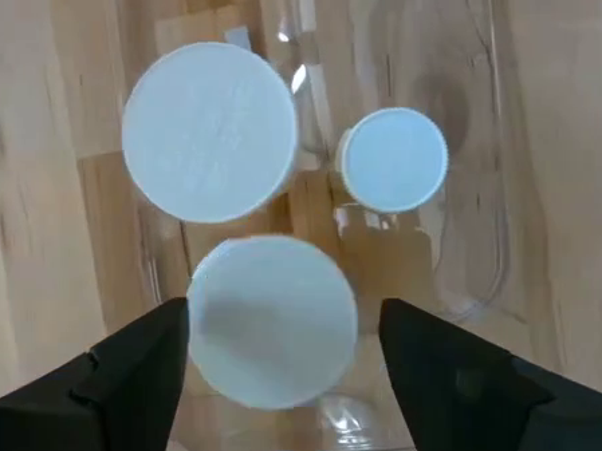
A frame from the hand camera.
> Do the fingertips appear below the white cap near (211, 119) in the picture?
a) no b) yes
b) yes
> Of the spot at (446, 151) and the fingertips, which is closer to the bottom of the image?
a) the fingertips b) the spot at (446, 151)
a) the fingertips
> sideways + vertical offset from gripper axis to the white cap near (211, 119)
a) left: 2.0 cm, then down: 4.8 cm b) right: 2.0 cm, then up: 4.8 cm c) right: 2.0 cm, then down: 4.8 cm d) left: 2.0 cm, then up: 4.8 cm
d) left: 2.0 cm, then up: 4.8 cm
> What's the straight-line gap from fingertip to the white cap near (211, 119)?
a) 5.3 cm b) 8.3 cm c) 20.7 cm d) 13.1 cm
a) 5.3 cm
